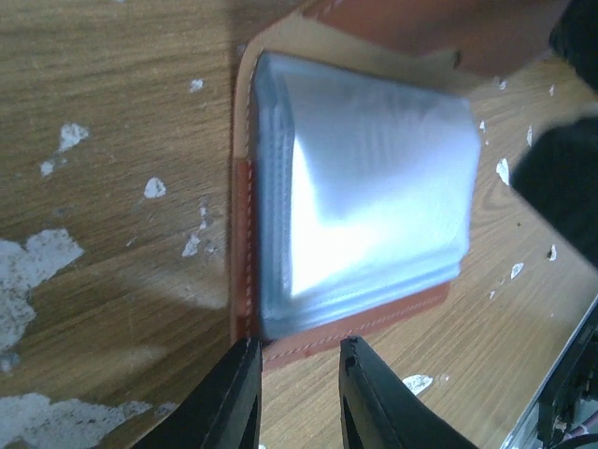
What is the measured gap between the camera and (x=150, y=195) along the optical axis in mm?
79

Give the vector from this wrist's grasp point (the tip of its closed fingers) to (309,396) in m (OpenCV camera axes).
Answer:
(0.003, 0.022, 0.027)

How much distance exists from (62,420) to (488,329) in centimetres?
21.2

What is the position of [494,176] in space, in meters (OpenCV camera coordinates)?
(0.099, -0.026, 0.183)

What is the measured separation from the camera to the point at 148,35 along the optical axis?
0.240 ft

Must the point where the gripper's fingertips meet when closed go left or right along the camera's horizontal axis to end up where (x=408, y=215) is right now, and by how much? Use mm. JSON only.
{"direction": "right", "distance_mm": 35}

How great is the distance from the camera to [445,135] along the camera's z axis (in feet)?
0.424

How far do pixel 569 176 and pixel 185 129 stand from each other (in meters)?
0.074

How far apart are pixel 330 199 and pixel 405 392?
5.0cm

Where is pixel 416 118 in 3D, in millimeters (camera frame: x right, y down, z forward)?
(39, -36, 120)

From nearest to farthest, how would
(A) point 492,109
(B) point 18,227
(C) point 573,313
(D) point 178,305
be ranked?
(B) point 18,227 → (D) point 178,305 → (A) point 492,109 → (C) point 573,313

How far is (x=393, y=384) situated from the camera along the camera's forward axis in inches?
2.61

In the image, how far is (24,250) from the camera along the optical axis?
0.217 feet

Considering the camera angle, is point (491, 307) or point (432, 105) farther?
point (491, 307)

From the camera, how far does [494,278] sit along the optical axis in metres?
0.206

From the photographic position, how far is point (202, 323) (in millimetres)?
92

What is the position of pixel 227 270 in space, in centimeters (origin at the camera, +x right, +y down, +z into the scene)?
(-1.8, 1.1, 9.4)

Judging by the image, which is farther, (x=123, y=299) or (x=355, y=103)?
(x=355, y=103)

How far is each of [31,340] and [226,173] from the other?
52 mm

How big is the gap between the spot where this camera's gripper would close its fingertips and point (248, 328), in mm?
16

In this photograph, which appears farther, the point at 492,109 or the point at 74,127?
the point at 492,109

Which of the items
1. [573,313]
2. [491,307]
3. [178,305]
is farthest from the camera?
[573,313]

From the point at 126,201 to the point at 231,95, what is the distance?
0.112ft

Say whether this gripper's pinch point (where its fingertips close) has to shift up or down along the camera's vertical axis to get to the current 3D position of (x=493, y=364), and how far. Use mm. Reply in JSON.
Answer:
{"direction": "down", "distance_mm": 51}

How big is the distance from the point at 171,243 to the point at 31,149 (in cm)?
3.2

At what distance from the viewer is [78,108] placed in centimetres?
6.8

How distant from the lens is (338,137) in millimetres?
96
